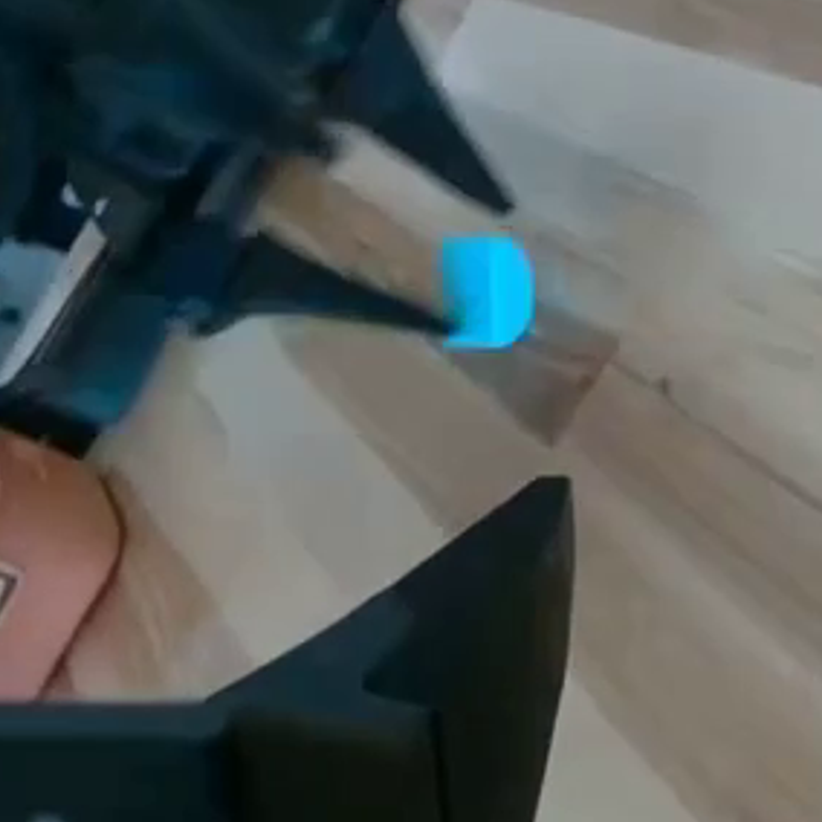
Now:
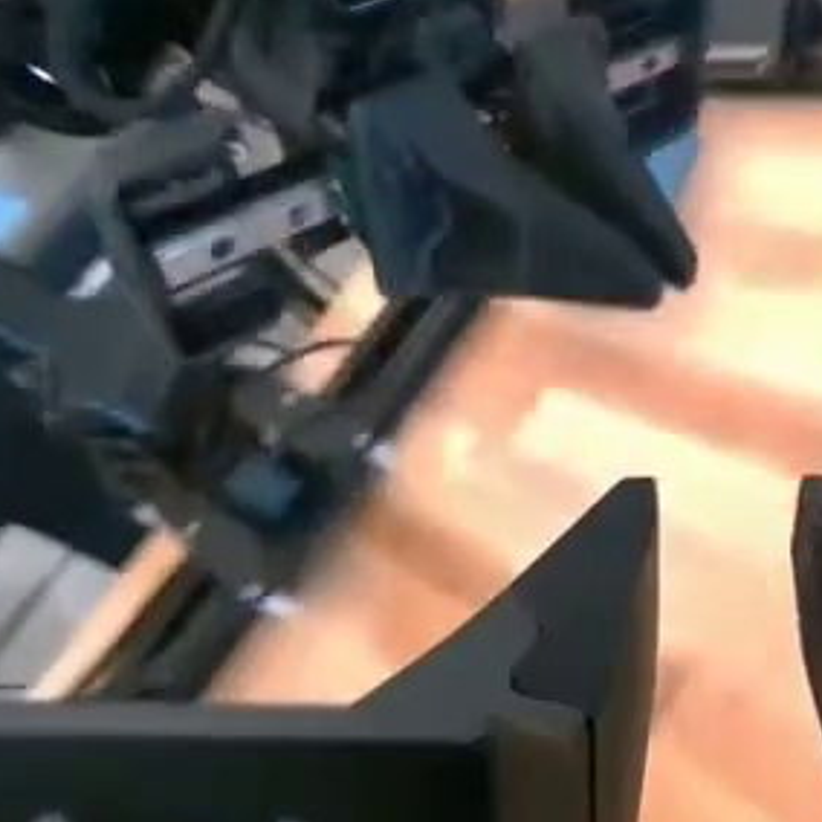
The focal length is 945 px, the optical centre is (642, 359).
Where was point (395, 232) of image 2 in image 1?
moved
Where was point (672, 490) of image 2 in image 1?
[613, 110]
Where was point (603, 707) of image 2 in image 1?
on the gripper
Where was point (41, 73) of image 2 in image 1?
moved
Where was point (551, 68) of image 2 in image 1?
out of view
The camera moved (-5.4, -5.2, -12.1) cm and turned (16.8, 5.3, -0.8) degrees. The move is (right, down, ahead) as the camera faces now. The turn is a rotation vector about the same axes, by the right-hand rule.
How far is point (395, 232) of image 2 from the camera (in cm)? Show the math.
Match in image 1: it moved, so can't triangulate
Depth ≈ 23.2 cm
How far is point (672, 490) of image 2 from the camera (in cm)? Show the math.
Match in image 1: (613, 110)
Lens distortion: small
Corrected for the turn = (613, 110) rotated by (-16.8, -5.3, 0.8) degrees = (528, 391)
Shift in x = 528 - 672 = -144 px
Pixels from centre = 528 - 642 = -114 px
Depth = (focal length · move right - pixels from centre · move ahead) / shift = (945 · (-5.4) - (-114) · (-12.1)) / (-144) = (-5103 - 1379.4) / (-144) = -6482.4 / (-144) = 45.0 cm
